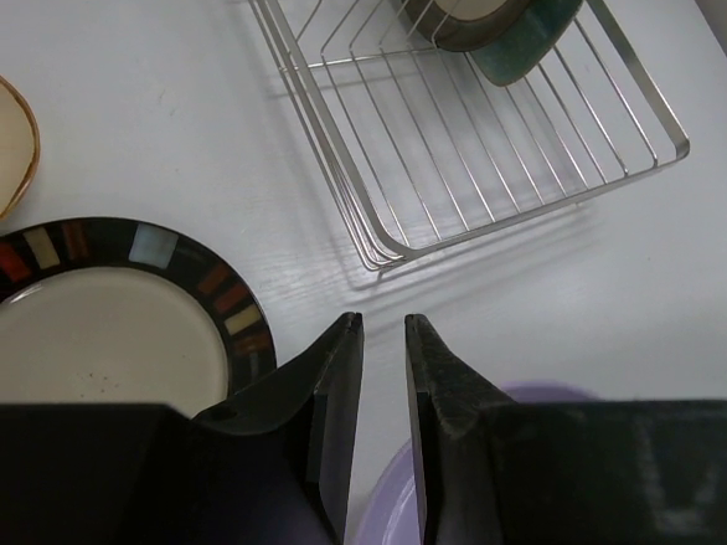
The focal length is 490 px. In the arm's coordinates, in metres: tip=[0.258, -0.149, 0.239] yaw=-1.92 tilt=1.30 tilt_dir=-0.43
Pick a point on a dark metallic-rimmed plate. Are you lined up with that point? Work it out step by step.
Dark metallic-rimmed plate: at (76, 274)
Where the gripper would land if lowered vertically: (296, 409)
Error right in the image ≈ -0.156 m
Error up in the image ≈ 0.080 m
Image right, in the arm's axes = (cos(yaw), sin(yaw)) = (cos(-1.92), sin(-1.92)) = (-0.342, -0.940)
Image up, in the arm's axes = (-sin(yaw), cos(yaw)) = (0.940, -0.342)
Move = error right × image right + error up × image up = -0.156 × (-0.342, -0.940) + 0.080 × (0.940, -0.342) = (0.129, 0.119) m
New position = tip + move = (0.258, -0.149) + (0.129, 0.119) = (0.387, -0.030) m
Length of the move = √(0.129² + 0.119²) = 0.176 m
Lined up (within 0.02 m)? 0.176 ≥ 0.02, so no
